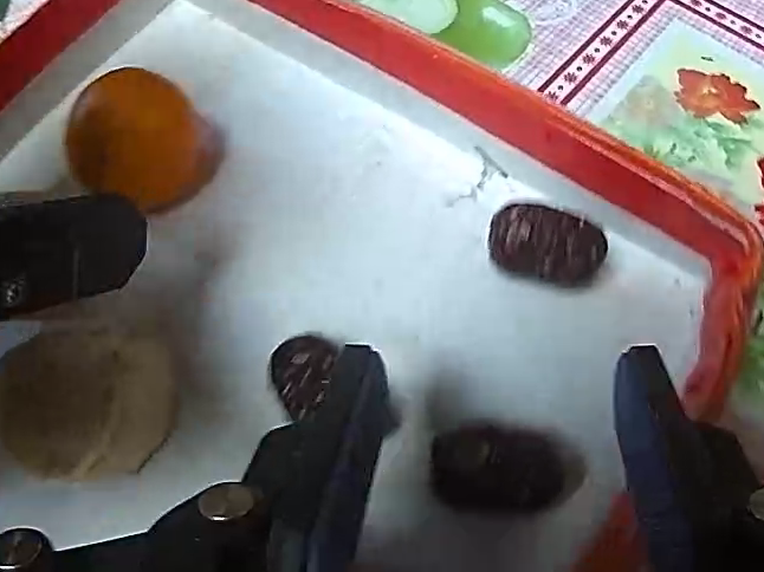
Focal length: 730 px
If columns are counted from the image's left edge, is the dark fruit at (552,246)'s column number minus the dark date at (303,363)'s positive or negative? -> positive
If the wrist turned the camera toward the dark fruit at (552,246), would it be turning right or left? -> right
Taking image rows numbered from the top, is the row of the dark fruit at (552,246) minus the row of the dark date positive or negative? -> negative
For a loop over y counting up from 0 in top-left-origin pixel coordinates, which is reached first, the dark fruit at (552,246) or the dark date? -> the dark fruit
